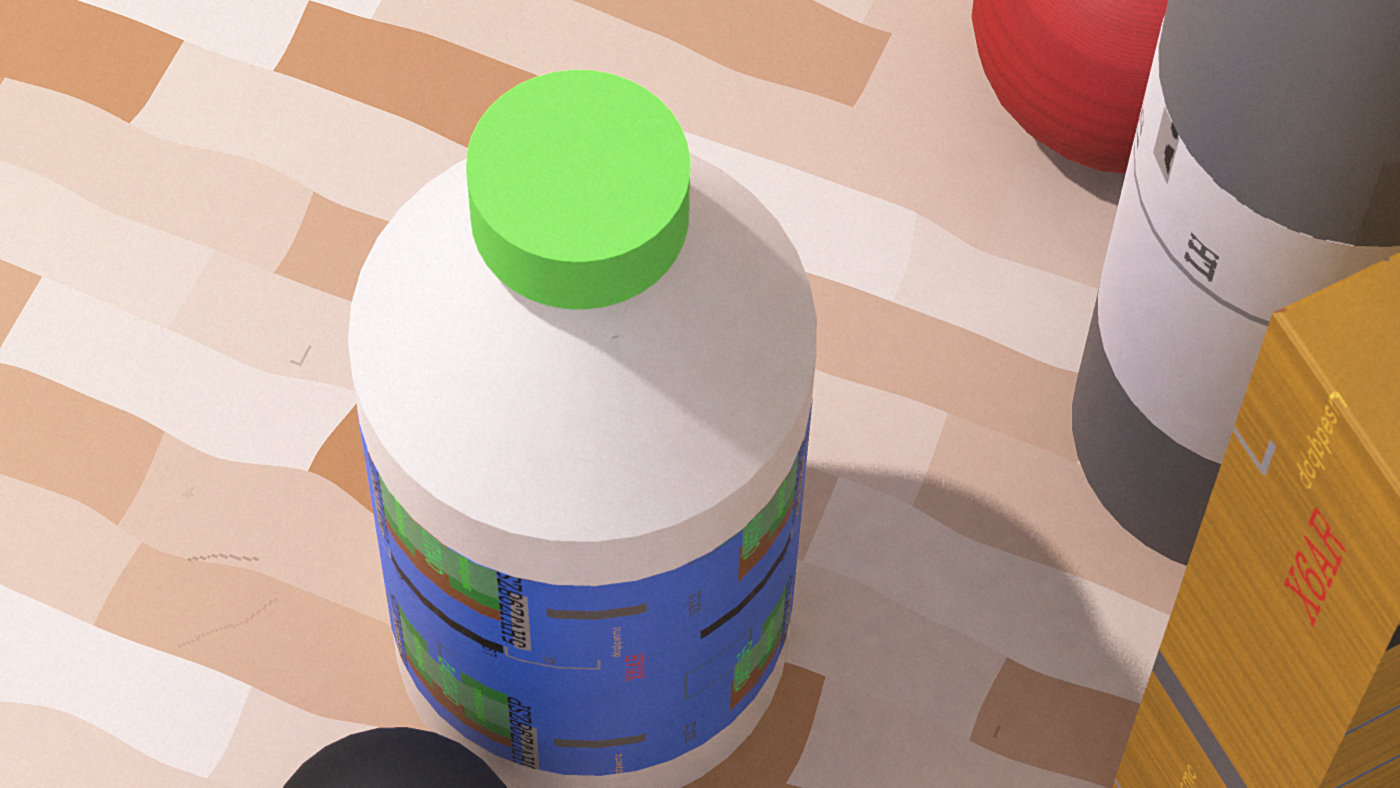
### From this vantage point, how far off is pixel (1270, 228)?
Approx. 49.9 cm.

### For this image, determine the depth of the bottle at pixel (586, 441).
Approx. 47.5 cm.

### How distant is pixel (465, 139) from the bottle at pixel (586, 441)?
Approx. 17.2 cm.

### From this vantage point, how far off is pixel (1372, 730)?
Approx. 46.4 cm.

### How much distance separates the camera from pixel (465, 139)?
Approx. 63.6 cm.

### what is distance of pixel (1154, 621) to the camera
Approx. 59.3 cm.

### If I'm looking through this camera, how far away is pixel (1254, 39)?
Approx. 47.4 cm.

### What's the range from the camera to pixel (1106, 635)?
Approx. 59.2 cm.

